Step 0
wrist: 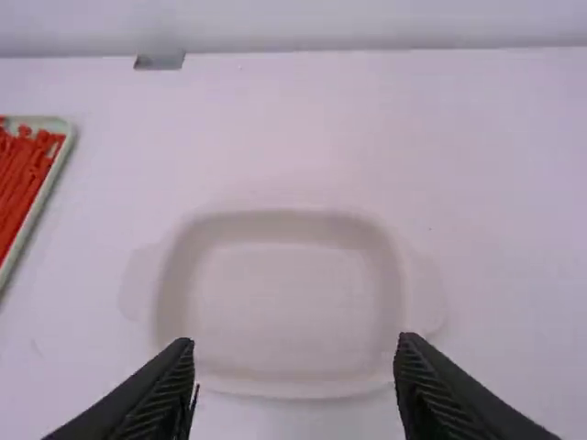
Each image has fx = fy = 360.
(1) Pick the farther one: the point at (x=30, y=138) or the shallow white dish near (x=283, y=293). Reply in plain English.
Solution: It's the point at (x=30, y=138).
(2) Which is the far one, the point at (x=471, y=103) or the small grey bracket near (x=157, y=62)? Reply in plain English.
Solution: The small grey bracket near (x=157, y=62) is further away.
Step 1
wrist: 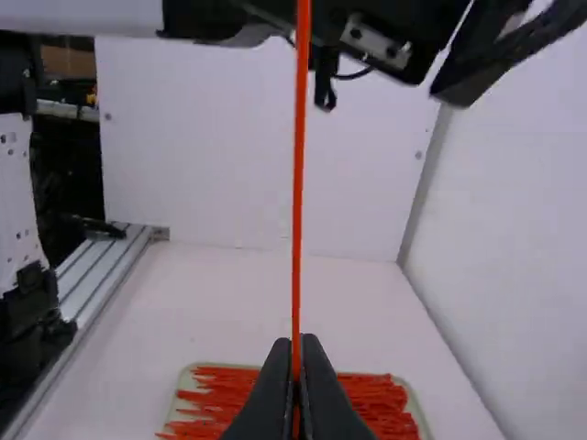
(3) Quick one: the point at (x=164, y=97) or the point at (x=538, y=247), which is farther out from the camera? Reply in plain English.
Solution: The point at (x=164, y=97) is further.
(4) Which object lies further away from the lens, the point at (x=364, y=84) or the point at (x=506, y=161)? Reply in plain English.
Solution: The point at (x=364, y=84) is the more distant one.
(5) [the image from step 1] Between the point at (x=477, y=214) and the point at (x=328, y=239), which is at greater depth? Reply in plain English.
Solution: That would be the point at (x=328, y=239).
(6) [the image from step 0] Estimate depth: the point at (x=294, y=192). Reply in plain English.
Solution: Close to 35.6 cm.
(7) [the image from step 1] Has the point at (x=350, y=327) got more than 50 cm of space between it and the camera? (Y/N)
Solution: Y
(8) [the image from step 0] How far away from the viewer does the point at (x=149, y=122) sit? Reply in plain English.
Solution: Its depth is about 41.5 cm.
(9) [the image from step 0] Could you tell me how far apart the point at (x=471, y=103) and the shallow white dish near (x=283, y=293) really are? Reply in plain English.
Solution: It's about 30.4 cm.
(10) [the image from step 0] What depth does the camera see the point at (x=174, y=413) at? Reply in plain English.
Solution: Its depth is about 8.0 cm.
